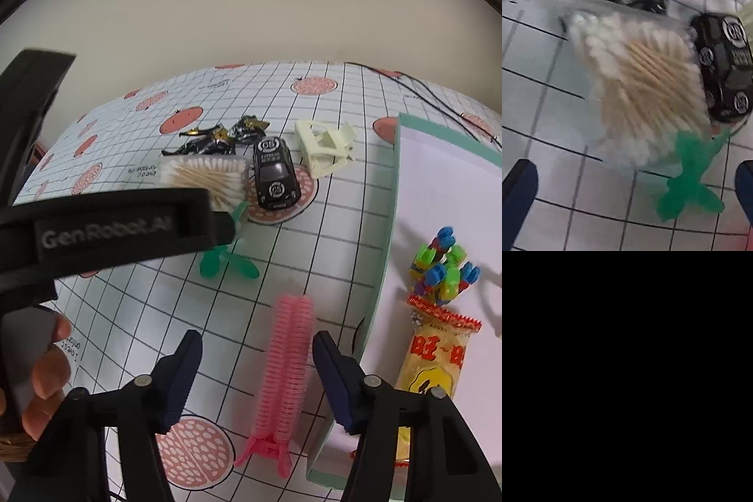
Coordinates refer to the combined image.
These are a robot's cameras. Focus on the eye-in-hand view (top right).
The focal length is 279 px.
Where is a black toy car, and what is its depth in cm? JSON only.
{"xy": [726, 66], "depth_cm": 15.3}
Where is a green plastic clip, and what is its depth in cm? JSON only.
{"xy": [690, 179], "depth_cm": 13.2}
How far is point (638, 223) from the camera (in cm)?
13.6
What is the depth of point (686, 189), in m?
0.133
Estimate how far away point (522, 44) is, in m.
0.143
